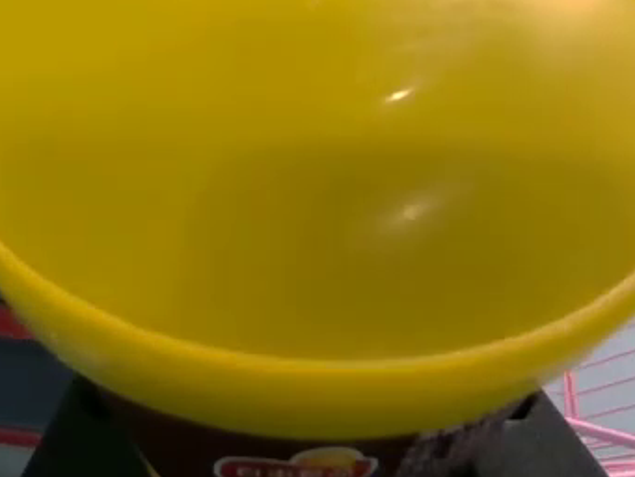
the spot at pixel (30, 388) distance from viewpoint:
98.5 cm
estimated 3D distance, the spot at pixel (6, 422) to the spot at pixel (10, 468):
8.6 cm
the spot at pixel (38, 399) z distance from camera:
98.1 cm
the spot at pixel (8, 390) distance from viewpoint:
97.5 cm
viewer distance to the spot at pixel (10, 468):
97.1 cm
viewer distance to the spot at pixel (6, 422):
95.4 cm
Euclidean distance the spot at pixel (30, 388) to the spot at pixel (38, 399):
2.3 cm
